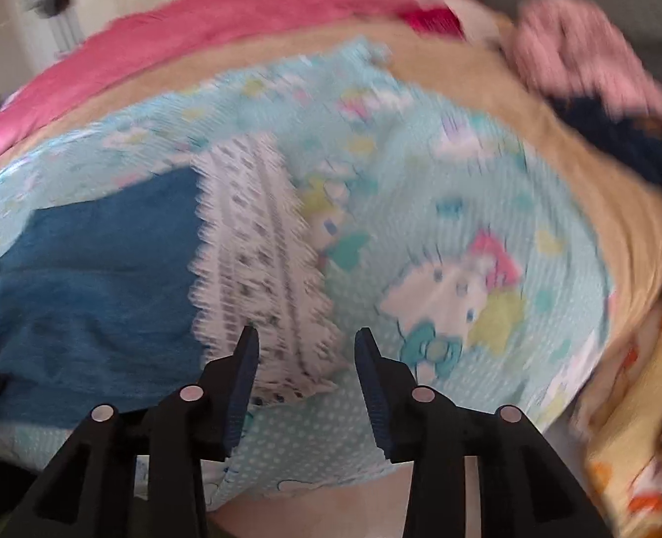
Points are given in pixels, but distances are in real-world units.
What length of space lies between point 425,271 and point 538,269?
0.089 meters

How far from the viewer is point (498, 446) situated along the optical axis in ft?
0.193

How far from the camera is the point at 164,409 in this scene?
0.064 meters

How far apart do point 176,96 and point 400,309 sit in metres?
0.455

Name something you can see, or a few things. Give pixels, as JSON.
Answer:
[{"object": "lace hem", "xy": [259, 257]}]

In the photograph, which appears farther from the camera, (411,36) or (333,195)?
(411,36)

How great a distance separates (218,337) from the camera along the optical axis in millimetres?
155

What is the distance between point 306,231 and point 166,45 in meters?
0.764

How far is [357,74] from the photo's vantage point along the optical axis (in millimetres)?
361

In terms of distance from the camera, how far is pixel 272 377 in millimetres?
149

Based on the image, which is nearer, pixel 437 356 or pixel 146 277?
pixel 437 356

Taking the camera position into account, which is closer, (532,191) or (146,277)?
(146,277)

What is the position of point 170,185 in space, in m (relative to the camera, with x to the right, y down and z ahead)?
(-0.139, -0.073, 0.232)

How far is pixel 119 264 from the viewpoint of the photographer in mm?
186

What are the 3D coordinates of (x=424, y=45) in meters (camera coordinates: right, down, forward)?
(0.221, -0.489, 0.517)

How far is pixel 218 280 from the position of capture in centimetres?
17.5

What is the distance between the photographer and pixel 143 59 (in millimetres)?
530

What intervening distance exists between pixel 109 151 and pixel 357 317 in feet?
1.289
